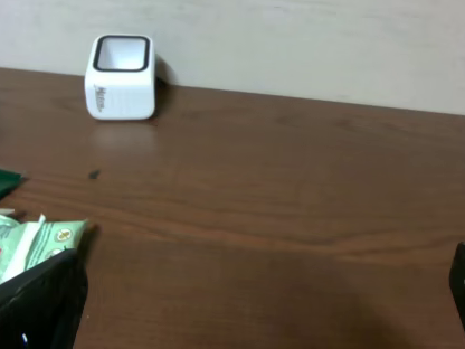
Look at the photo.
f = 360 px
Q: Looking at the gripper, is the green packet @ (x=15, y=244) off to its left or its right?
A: Relative to the end effector, the green packet @ (x=15, y=244) falls on the left.
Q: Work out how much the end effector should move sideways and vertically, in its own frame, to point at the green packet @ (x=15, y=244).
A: The in-plane displacement from the gripper axis to the green packet @ (x=15, y=244) amounts to 18.5 cm left and 10.7 cm down.
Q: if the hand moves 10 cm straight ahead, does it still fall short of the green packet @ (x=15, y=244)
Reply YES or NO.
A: YES
